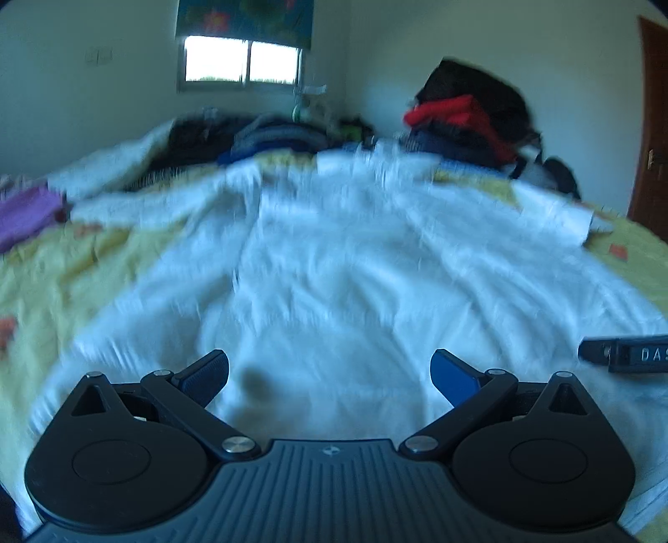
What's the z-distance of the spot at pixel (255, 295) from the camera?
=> Its depth is about 21 centimeters.
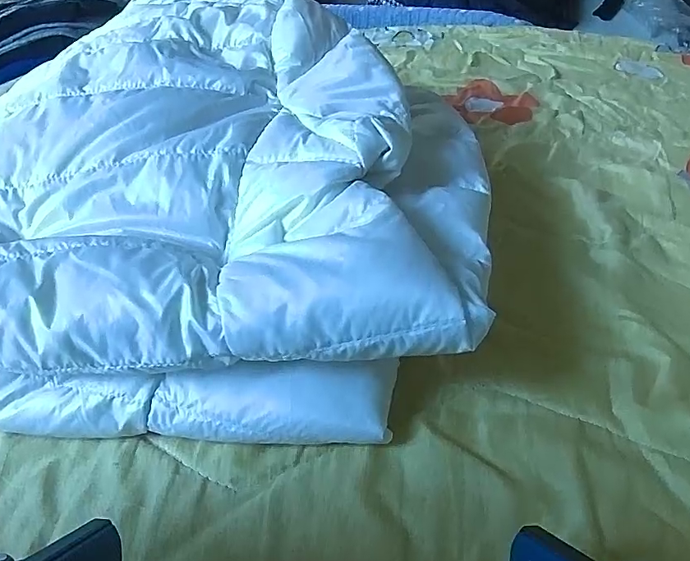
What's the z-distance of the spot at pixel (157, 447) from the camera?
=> Its depth is about 21 centimeters.
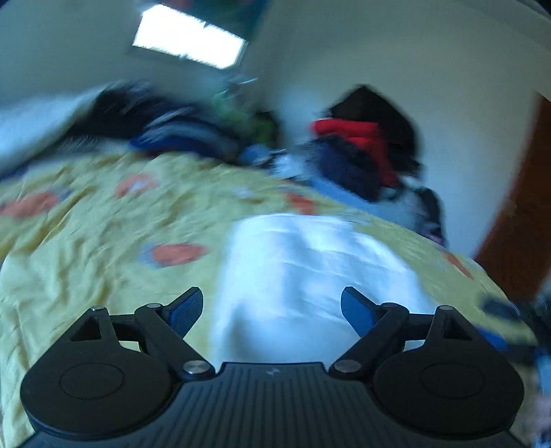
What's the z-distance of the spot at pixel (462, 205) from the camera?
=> Its depth is about 176 centimeters.
